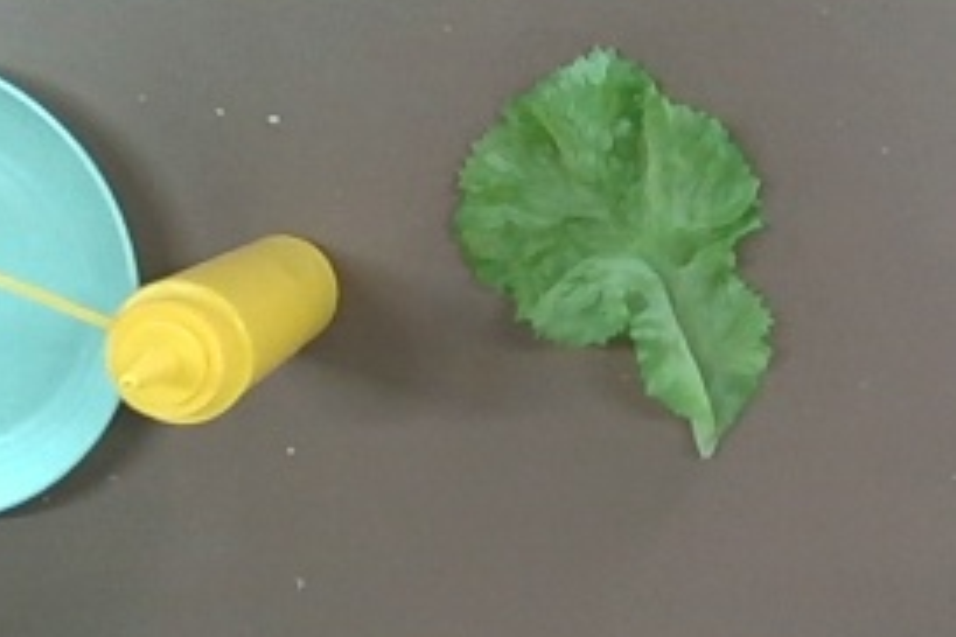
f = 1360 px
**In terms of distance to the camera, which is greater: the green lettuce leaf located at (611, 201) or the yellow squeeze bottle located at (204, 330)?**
The green lettuce leaf

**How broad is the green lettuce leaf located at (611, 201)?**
Approximately 0.142 m

